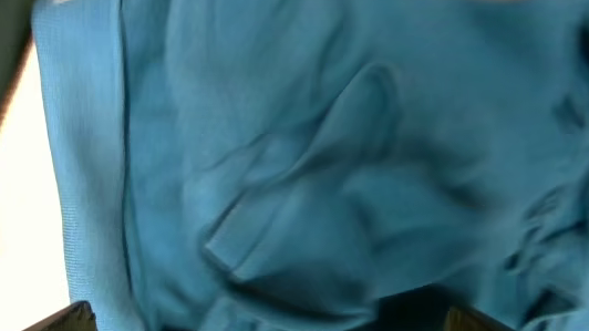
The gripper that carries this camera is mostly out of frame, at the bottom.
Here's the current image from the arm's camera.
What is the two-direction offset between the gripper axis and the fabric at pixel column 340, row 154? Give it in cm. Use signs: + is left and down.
-3.4, -1.0
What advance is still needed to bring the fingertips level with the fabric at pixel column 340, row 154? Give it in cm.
9.9
